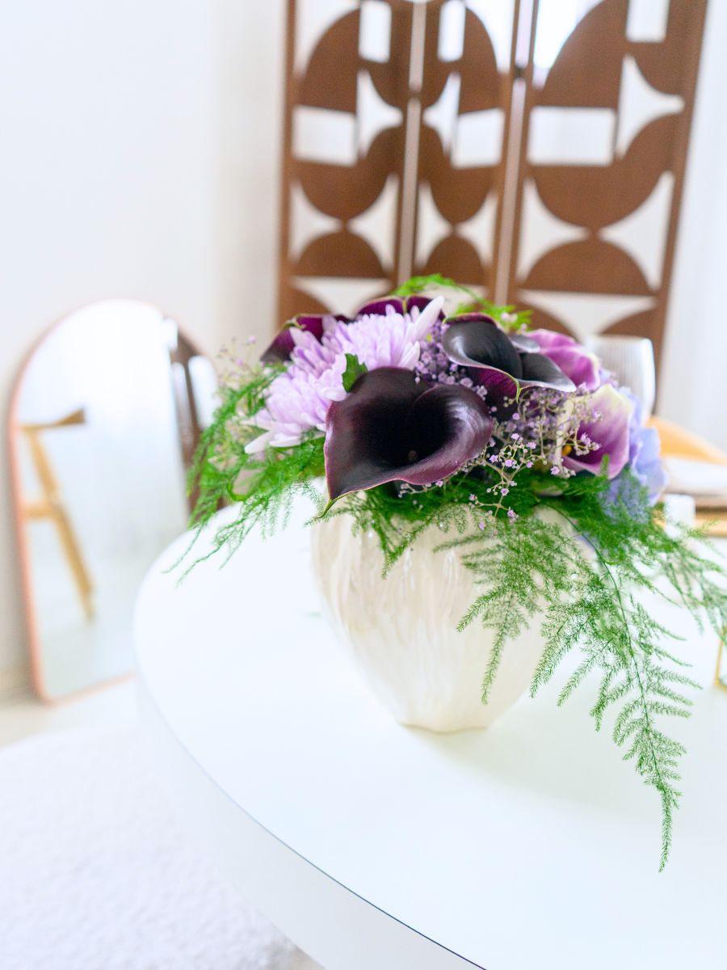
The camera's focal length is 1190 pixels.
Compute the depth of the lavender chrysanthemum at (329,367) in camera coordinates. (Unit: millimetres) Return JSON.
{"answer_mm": 877}
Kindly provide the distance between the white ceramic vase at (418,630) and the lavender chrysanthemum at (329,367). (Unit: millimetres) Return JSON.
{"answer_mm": 206}
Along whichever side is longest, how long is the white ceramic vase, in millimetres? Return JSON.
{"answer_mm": 198}
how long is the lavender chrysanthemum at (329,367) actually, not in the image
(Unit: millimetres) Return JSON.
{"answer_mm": 178}
